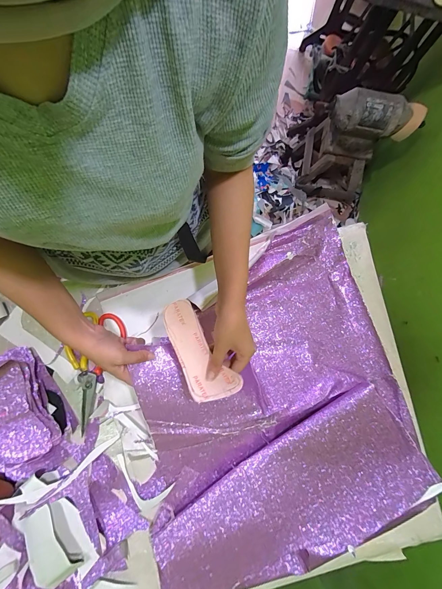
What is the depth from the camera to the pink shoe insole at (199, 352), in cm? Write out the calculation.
Edge pixels: (165, 307), (228, 397)
Physical size across the view ≈ 16.3 cm
Size in pixels = √((228 - 165)² + (397 - 307)²) = 110 px
Focal length ≈ 270 px
Distance = focal length × physical size / size in pixels = 270 × 16.3 / 110 = 40.0 cm
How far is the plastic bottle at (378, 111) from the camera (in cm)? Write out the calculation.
Edge pixels: (330, 105), (424, 121)
Physical size across the view ≈ 32.1 cm
Size in pixels = √((424 - 330)² + (121 - 105)²) = 95 px
Distance = focal length × physical size / size in pixels = 270 × 32.1 / 95 = 91.2 cm
